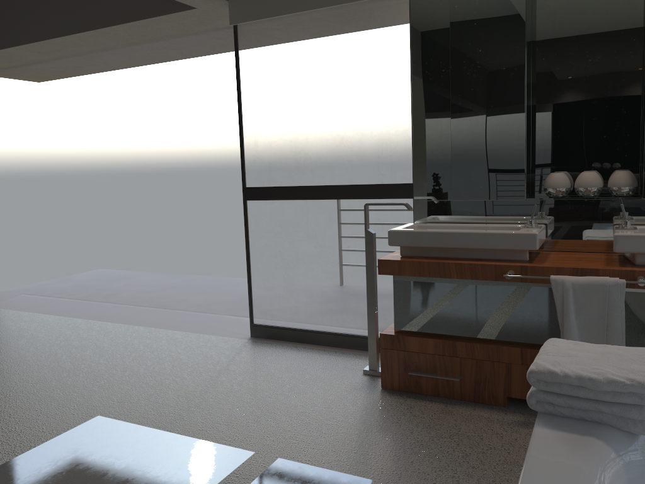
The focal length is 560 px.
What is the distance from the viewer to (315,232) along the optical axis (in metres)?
6.33

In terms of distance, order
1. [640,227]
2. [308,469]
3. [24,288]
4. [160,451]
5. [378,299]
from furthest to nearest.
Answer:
[378,299]
[24,288]
[640,227]
[160,451]
[308,469]

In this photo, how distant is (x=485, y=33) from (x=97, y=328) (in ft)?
11.6

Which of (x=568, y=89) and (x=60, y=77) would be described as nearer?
(x=568, y=89)

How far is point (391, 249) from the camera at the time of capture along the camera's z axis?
232 inches

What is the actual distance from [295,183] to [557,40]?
3773mm

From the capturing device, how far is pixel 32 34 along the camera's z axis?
15.1 ft

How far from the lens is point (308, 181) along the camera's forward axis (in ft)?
21.1

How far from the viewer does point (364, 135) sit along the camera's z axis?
6042 millimetres

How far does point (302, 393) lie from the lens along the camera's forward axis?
2.99m

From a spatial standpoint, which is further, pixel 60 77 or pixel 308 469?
pixel 60 77

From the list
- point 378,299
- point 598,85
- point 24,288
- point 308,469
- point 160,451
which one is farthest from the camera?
point 378,299

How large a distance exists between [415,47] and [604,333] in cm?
181

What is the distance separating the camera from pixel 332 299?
9.53 m

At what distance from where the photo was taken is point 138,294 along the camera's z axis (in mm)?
5653

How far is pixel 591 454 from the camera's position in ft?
4.28

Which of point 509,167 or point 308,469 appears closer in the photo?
point 308,469

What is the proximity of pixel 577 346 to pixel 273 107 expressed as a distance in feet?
17.7

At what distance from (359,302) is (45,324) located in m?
5.49

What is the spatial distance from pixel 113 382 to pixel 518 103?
108 inches

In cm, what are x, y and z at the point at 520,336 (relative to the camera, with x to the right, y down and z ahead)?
(96, 48, 269)

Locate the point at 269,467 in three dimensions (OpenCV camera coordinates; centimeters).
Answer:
(-21, 93, 225)

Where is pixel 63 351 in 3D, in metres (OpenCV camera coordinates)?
(-1.79, 0.80, 3.87)
